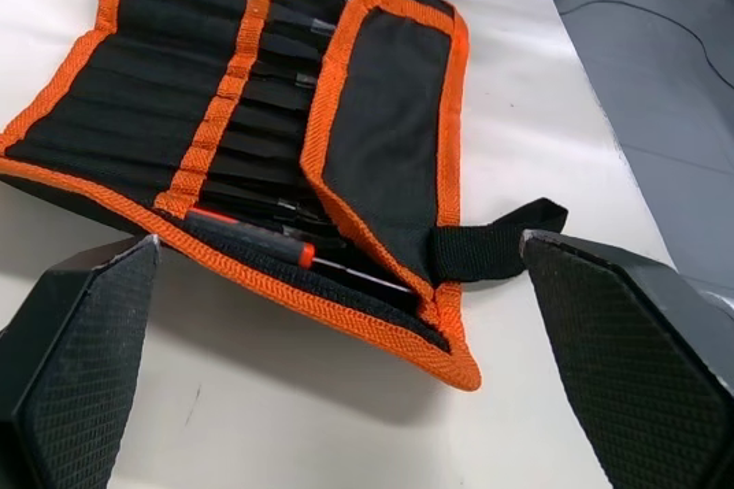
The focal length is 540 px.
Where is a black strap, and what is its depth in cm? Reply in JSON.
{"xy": [467, 254], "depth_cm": 18.3}
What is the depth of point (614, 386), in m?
0.072
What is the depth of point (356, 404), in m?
0.150
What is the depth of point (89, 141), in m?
0.195
